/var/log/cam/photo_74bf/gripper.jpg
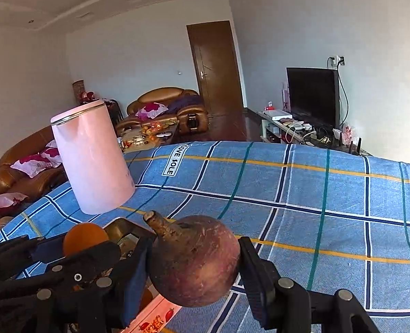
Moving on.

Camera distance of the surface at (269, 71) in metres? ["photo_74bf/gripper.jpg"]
around 2.72 m
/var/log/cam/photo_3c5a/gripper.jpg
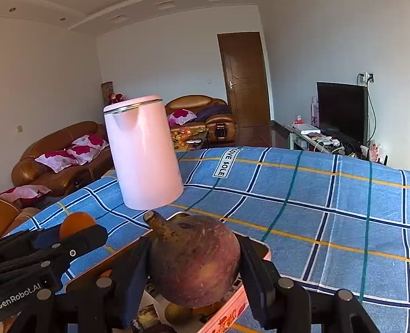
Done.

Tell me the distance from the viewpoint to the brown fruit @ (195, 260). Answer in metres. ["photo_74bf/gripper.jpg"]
around 0.08 m
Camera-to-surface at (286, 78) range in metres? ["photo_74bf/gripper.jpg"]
around 2.27 m
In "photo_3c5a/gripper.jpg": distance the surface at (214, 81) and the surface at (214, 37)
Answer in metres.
around 0.99 m
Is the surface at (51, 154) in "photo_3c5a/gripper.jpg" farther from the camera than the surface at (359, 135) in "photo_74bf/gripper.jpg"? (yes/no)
yes
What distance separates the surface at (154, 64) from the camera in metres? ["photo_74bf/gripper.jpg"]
around 3.81 m
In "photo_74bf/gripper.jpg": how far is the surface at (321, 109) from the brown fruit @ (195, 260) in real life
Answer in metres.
around 1.73 m
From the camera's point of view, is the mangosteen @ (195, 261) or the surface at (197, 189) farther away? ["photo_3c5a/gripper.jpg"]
the surface at (197, 189)
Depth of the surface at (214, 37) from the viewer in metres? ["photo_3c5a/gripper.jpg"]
around 3.74 m
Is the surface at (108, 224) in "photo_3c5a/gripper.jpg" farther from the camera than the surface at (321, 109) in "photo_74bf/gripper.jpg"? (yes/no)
no
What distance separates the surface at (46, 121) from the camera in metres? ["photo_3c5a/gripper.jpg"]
around 2.47 m
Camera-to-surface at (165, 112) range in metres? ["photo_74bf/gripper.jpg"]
around 3.46 m
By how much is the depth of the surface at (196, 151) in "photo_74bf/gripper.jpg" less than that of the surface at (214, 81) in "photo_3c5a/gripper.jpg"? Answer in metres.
3.63 m
